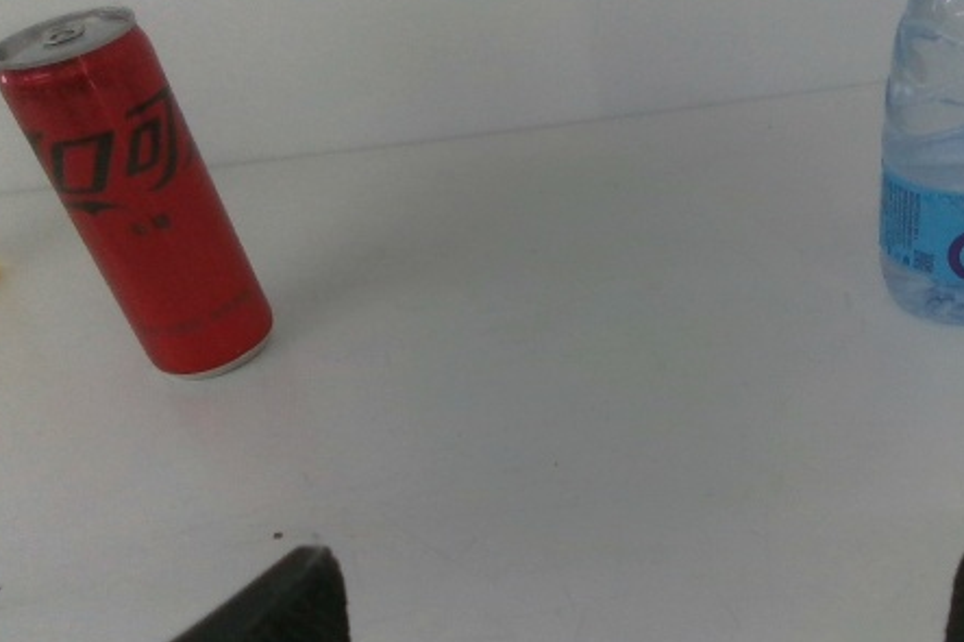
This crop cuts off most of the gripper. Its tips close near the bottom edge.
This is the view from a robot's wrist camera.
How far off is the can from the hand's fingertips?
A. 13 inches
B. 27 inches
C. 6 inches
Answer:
A. 13 inches
